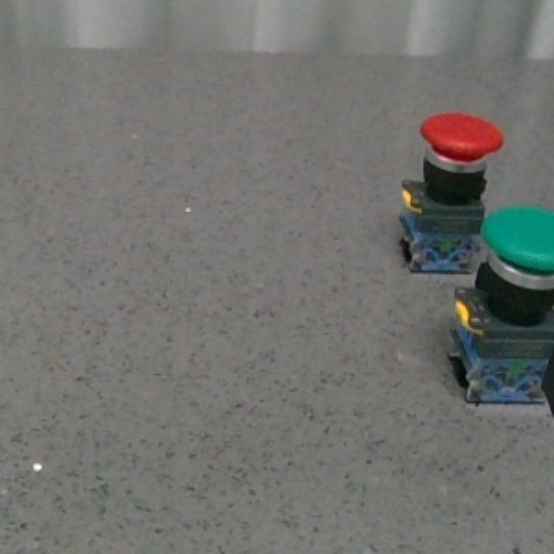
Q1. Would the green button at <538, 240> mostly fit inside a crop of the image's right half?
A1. yes

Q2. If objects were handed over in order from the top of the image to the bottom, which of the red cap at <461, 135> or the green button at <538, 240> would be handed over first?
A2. the red cap

